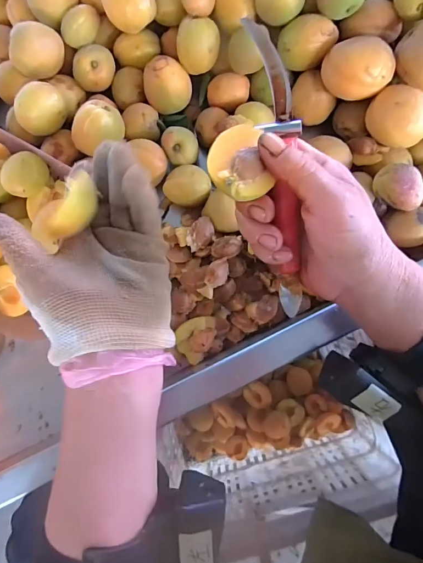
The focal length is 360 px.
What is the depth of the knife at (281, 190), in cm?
24.1
